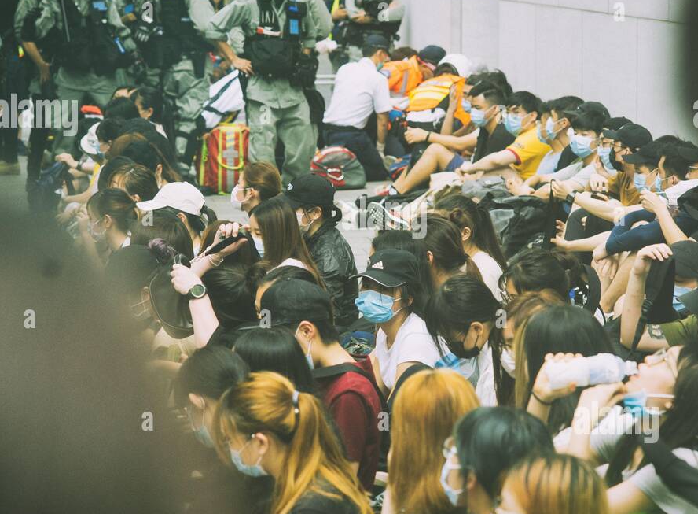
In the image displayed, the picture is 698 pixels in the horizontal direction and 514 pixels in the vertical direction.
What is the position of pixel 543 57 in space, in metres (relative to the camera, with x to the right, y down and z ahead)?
(1.89, -1.94, 11.93)

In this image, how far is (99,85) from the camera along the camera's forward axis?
11655 millimetres

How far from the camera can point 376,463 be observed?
466cm

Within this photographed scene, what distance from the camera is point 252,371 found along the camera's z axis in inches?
170

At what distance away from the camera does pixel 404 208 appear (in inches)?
353

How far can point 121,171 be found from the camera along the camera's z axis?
24.2 ft

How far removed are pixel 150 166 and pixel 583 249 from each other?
110 inches

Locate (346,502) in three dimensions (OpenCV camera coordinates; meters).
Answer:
(-0.01, 0.76, 3.80)

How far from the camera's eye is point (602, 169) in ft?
25.3

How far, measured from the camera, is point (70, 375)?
541cm

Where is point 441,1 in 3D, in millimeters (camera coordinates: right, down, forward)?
(1282, -3535, 17056)

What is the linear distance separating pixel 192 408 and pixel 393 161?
8386 millimetres

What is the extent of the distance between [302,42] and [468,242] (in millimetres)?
5667

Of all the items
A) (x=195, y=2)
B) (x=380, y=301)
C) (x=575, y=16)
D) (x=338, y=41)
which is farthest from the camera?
(x=338, y=41)

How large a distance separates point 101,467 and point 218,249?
1.76 meters

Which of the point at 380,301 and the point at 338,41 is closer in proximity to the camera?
the point at 380,301

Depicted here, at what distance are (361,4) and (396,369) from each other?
12.4 m

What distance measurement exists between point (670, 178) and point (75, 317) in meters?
3.16

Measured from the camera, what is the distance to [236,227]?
6339mm

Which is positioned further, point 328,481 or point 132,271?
point 132,271

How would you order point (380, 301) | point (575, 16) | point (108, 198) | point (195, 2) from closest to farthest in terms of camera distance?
point (380, 301) < point (108, 198) < point (575, 16) < point (195, 2)

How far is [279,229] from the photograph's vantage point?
618 cm
